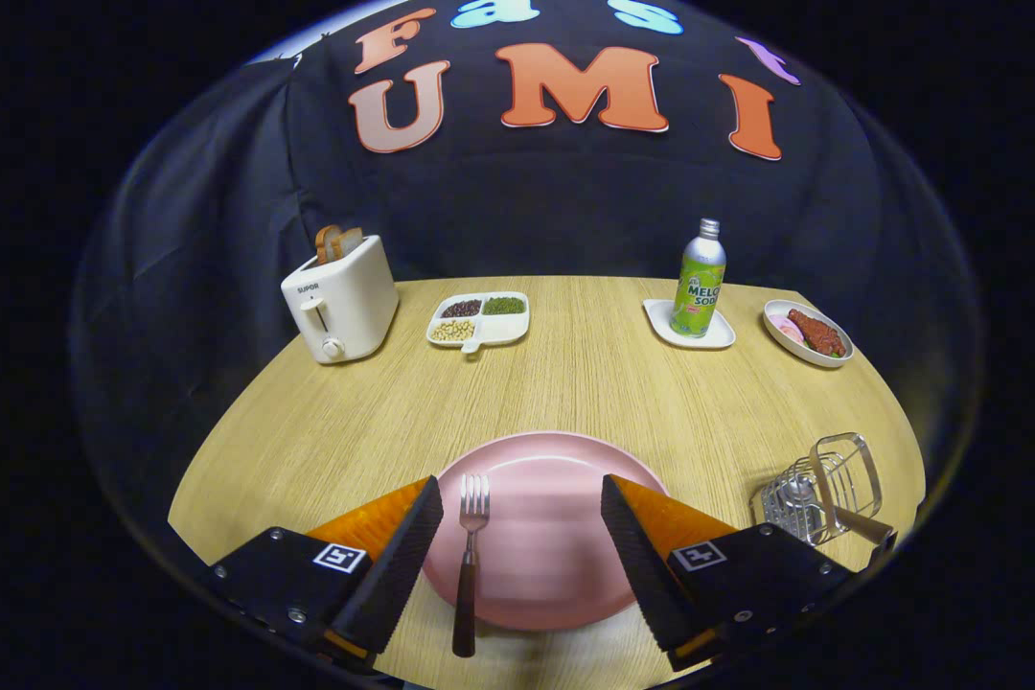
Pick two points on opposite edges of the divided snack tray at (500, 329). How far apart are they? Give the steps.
True size ~ 15.7 cm
Edges: (427, 326), (529, 319)
Size in pixels = sqrt((529 - 427)**2 + (326 - 319)**2) = 102 px
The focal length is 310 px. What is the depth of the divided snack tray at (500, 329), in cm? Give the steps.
Distance from the camera = focal length * true size / size in pixels = 310 * 15.7 / 102 = 47.7 cm
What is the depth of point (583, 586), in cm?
16.7
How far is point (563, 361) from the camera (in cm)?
40.2
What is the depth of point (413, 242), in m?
0.70
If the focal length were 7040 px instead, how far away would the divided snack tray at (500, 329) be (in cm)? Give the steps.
Distance from the camera = focal length * true size / size in pixels = 7040 * 15.7 / 102 = 1083.6 cm
